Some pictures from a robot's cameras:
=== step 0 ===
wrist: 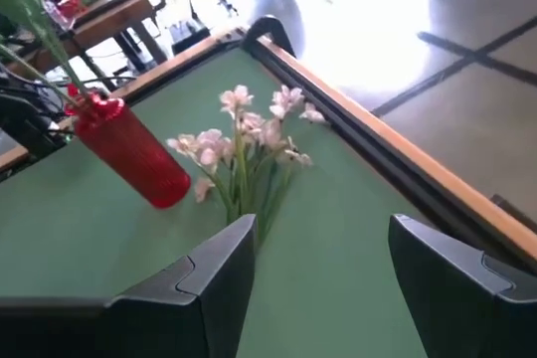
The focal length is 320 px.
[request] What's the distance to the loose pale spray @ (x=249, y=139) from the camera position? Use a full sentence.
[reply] The distance from the camera to the loose pale spray @ (x=249, y=139) is 0.316 m.
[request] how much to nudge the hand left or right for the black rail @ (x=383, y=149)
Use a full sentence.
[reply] I need to move sideways to line up with the black rail @ (x=383, y=149), and the move is 0.065 m right.
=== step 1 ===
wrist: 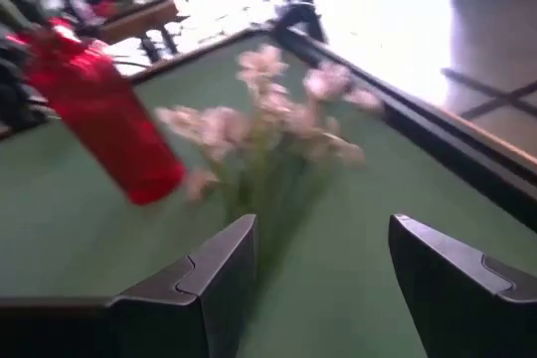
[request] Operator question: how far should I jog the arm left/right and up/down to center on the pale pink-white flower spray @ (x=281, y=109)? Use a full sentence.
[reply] In the wrist camera view, aligning the jaws with the pale pink-white flower spray @ (x=281, y=109) takes a move of 0.023 m left and 0.019 m up.
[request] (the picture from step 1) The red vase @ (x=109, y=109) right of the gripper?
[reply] No.
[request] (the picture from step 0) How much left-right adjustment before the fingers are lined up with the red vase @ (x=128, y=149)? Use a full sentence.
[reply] In the left-right direction, the red vase @ (x=128, y=149) is displaced from the claw by 0.170 m left.
